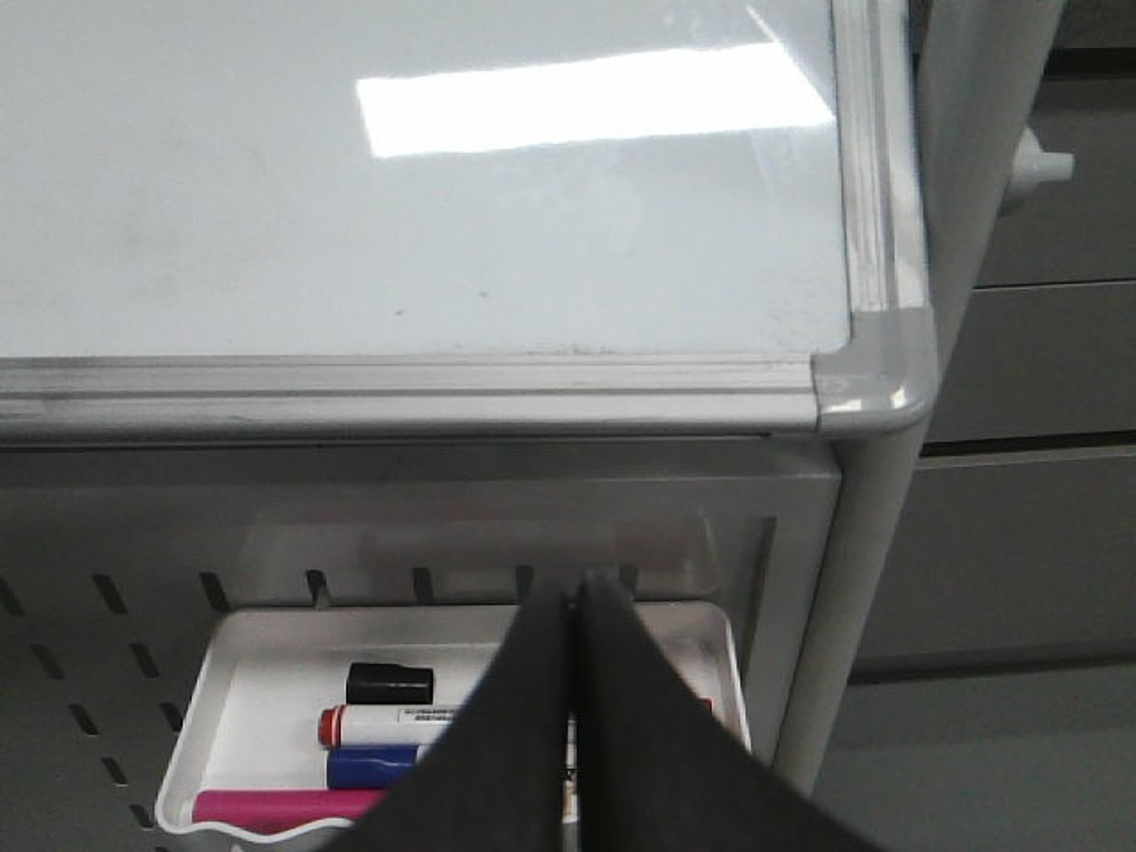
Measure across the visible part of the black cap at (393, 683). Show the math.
True size ~ 3.2 cm
Endpoints: (347, 683), (433, 683)
Apparent size = 433 - 347 = 86 px
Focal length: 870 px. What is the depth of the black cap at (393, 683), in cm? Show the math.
Depth = focal length * true size / apparent size = 870 * 3.2 / 86 = 32.4 cm
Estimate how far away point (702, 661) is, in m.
0.350
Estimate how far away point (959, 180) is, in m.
0.221
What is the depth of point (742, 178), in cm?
23.4
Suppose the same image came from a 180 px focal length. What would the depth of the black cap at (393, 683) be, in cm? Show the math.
Depth = focal length * true size / apparent size = 180 * 3.2 / 86 = 6.7 cm
